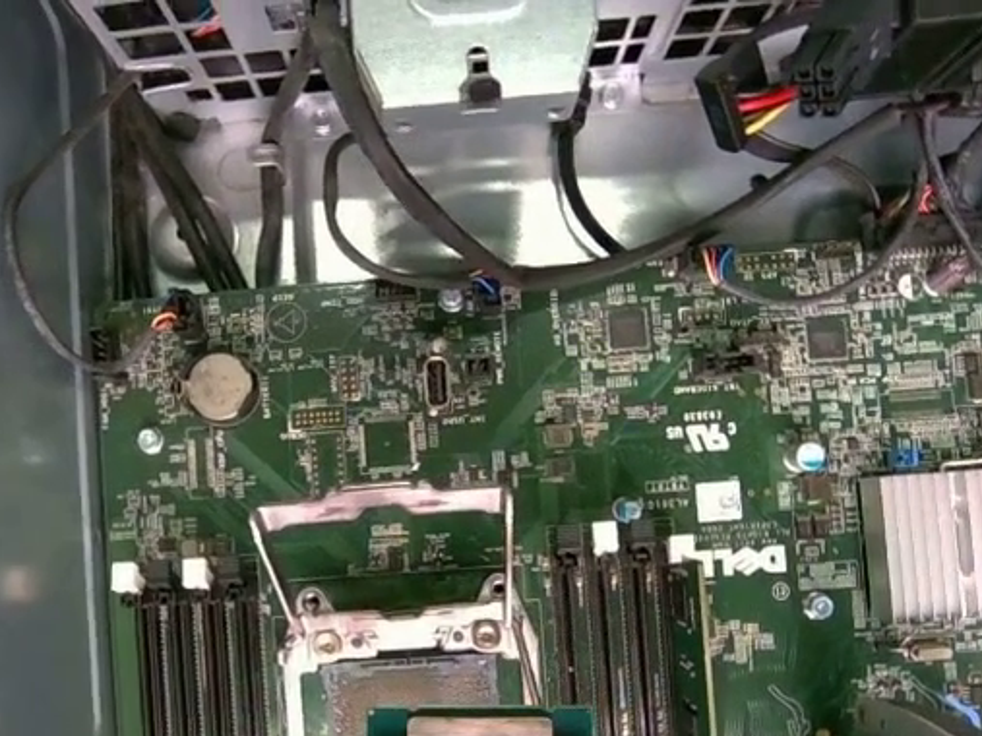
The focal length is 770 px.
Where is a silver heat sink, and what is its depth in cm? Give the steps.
Pixel: (948, 541)
Edge pixels: (949, 474), (957, 621)
Size in the image = √((957 − 949)² + (621 − 474)²) = 147 px
Real size ≈ 4.2 cm
Depth = focal length × real size / size in the image = 770 × 4.2 / 147 = 22.0 cm
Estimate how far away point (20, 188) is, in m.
0.20
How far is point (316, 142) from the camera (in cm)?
24.9
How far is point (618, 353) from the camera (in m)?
0.23
